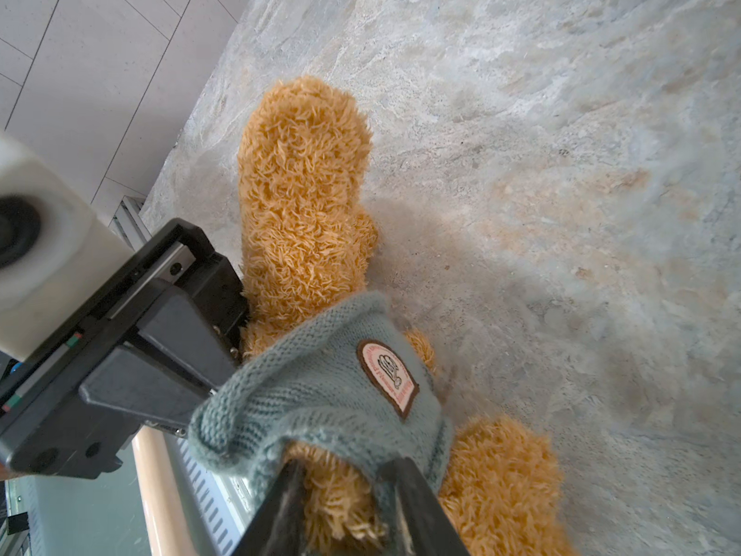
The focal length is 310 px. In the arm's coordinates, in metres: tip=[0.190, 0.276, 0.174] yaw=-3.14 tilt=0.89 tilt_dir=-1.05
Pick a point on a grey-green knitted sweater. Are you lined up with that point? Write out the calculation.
Grey-green knitted sweater: pixel (314, 385)
Going straight down, the gripper lands at: (339, 478)
Offset right in the picture ≈ -0.013 m
Offset up in the picture ≈ 0.025 m
Picture right, in the arm's axes = (cos(yaw), sin(yaw)) = (cos(-3.14), sin(-3.14)) = (-1.000, -0.002)
Picture up, in the arm's axes = (-sin(yaw), cos(yaw)) = (0.002, -1.000)
Move = offset right × picture right + offset up × picture up = -0.013 × (-1.000, -0.002) + 0.025 × (0.002, -1.000) = (0.013, -0.025) m
Goal = tip + move = (0.190, 0.276) + (0.013, -0.025) = (0.203, 0.251) m
Length of the move = √(0.013² + (-0.025)²) = 0.028 m
Lined up (within 0.02 m)? 0.028 ≥ 0.02, so no
